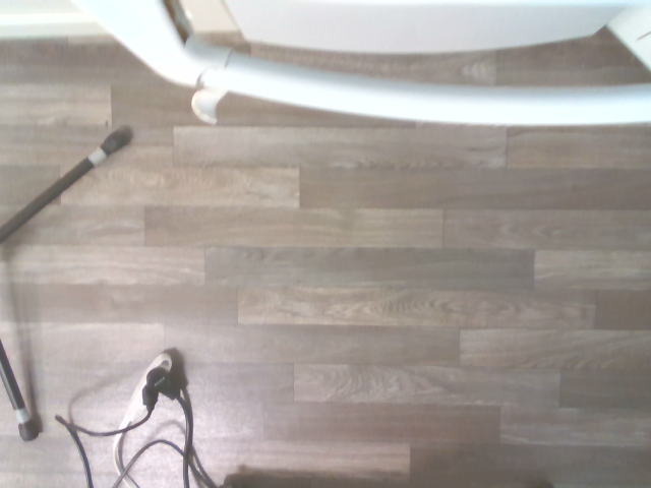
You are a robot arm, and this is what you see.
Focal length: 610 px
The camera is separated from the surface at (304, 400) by 1062 mm.
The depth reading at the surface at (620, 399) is 1042 mm.
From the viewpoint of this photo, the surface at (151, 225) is 1065 mm away.
